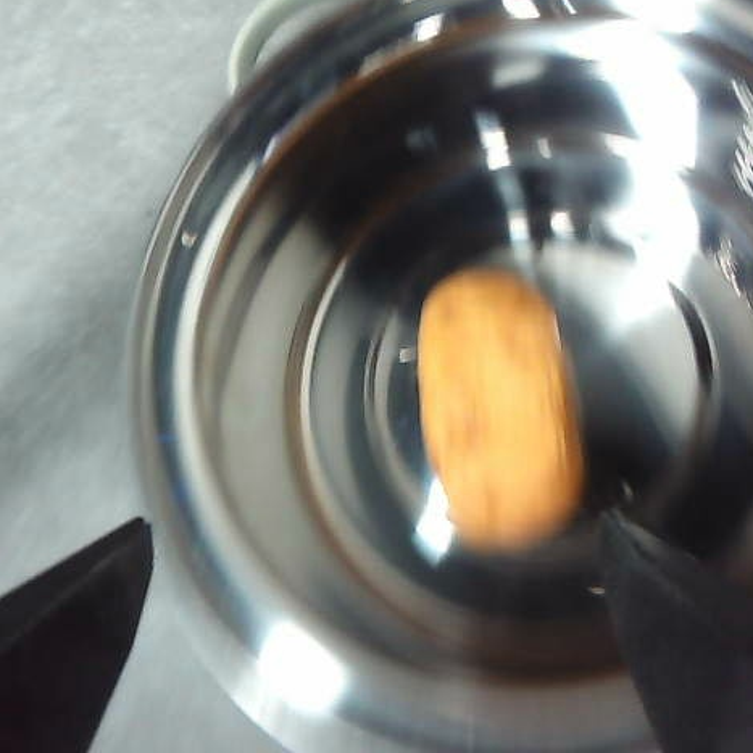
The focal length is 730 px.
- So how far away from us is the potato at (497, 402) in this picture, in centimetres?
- 23.3 centimetres
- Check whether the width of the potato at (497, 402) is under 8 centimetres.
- Yes
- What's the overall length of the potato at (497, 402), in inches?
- 3.8 inches
